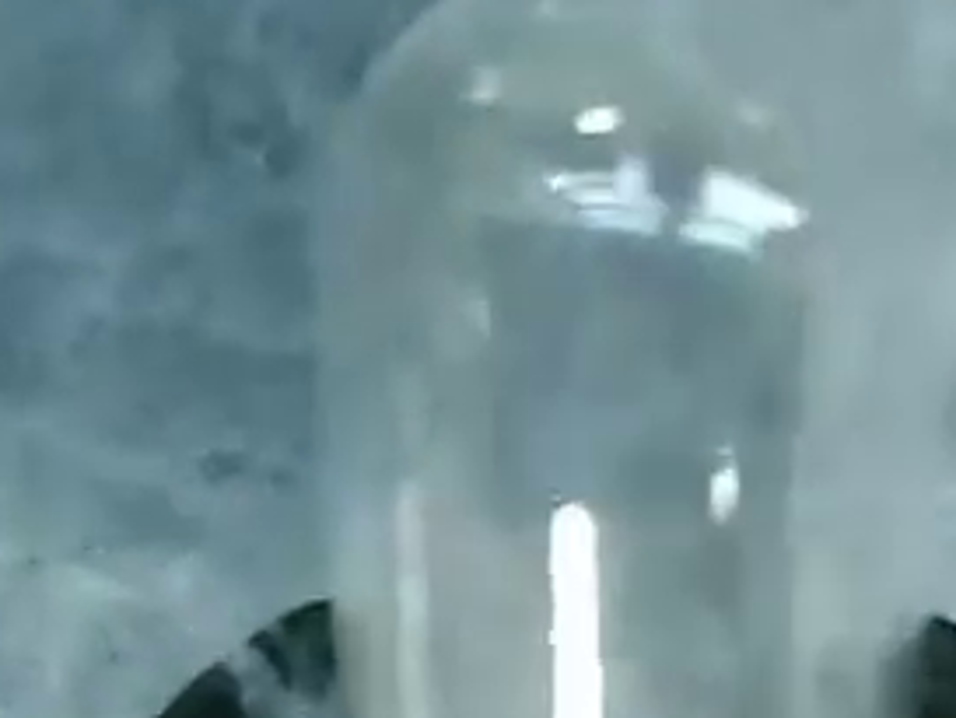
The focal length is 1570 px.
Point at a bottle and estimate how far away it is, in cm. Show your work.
Position in the image: (565, 218)
Endpoints: (327, 465), (793, 465)
Size in pixels = 793 - 327 = 466 px
True size ≈ 3.3 cm
Depth = focal length · true size / size in pixels = 1570 · 3.3 / 466 = 11.1 cm
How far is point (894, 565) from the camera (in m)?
0.11
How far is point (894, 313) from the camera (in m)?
0.11
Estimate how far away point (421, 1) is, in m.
0.10
